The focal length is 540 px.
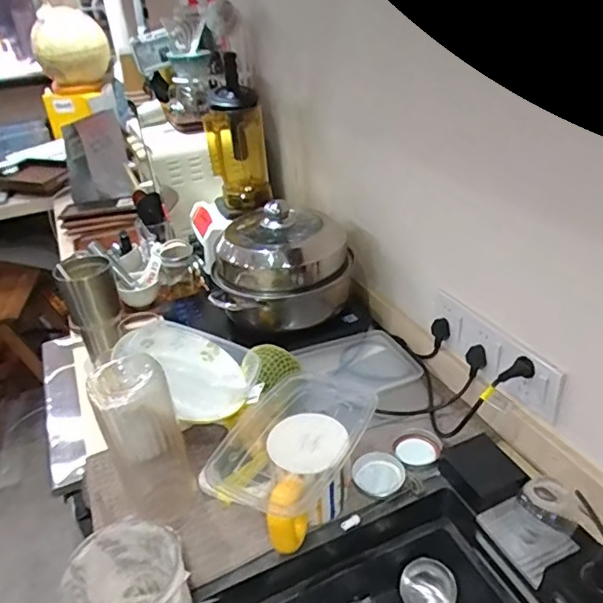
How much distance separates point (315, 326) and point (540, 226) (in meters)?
0.409

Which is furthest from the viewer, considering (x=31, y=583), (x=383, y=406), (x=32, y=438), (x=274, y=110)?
(x=32, y=438)

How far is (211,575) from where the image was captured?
0.601 m

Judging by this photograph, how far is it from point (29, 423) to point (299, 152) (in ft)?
5.215

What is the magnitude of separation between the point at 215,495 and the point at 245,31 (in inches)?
40.41

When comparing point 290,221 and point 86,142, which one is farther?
point 86,142

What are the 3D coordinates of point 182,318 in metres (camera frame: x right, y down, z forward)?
(-0.228, 0.033, 1.030)

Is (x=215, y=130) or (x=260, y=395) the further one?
(x=215, y=130)

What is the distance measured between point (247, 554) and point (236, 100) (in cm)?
81.4

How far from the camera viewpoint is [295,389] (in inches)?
28.92

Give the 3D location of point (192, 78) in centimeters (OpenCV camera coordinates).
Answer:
(-24.2, -49.6, 119.2)

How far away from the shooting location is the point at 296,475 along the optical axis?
605 millimetres

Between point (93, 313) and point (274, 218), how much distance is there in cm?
36.0

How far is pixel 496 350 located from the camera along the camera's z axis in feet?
2.403

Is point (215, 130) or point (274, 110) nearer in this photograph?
point (215, 130)

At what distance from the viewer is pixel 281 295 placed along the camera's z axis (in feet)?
3.007

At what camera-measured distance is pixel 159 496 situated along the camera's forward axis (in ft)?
2.202

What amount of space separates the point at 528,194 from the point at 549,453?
0.418 meters

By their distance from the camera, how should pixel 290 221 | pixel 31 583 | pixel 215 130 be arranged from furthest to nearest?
pixel 31 583 > pixel 215 130 > pixel 290 221

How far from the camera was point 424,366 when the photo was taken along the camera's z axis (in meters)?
0.874

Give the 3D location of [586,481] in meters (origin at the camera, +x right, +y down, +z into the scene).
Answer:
(0.338, 0.213, 0.636)

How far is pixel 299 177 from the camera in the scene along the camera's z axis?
121.3 cm

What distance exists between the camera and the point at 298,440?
0.639 meters
